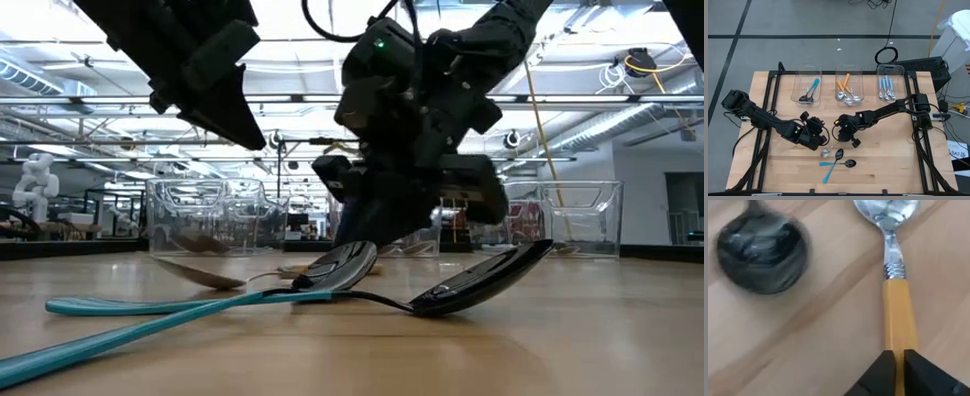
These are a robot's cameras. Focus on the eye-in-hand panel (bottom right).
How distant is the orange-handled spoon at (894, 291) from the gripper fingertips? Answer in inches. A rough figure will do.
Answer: 1 inch
